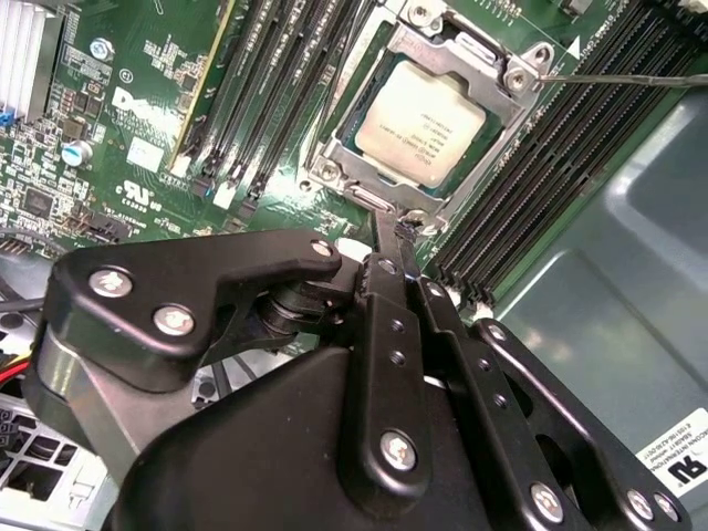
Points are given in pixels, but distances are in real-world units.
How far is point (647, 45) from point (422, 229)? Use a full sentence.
As the crow flies, point (647, 45) to point (422, 229) is 11.3 cm.
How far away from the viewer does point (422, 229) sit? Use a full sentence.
The range from the camera to point (422, 229) is 20.3 cm.
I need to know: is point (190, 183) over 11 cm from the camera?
yes
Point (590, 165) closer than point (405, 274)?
no
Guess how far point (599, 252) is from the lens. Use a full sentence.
Along the camera's viewing axis, point (599, 252) is 18.9 cm out.
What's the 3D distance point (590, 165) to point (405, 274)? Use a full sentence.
A straight line from point (590, 165) to point (405, 274) would be 12.1 cm long.
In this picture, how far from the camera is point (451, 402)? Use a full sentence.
Measured from the camera, point (451, 402) is 8.9 cm away.
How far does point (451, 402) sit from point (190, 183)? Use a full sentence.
Measured in 3D, the distance from point (190, 183) to point (451, 402) is 15.4 cm.
